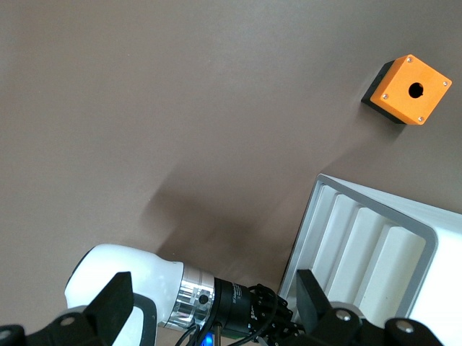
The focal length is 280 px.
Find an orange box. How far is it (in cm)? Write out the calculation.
Pixel: (406, 90)
Edges: (379, 72), (433, 109)
Size in the image = √((433 − 379)² + (109 − 72)²) = 65 px
True size ≈ 9.6 cm
Distance from the camera = focal length × true size ÷ size in the image = 280 × 9.6 ÷ 65 = 41.4 cm
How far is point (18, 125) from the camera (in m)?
0.467
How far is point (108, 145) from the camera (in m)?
0.474
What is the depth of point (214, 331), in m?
0.308
